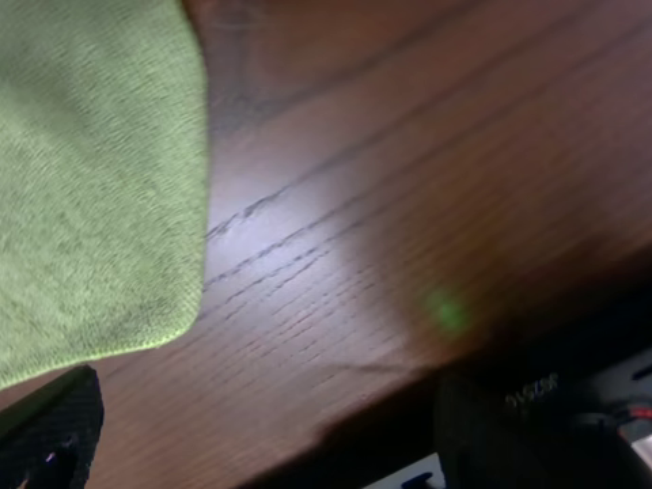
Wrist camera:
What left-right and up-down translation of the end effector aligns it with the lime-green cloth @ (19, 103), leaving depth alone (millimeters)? left: 71 millimeters and up: 55 millimeters
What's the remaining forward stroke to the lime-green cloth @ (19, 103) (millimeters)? 60 millimeters
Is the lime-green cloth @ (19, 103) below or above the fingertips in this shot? above
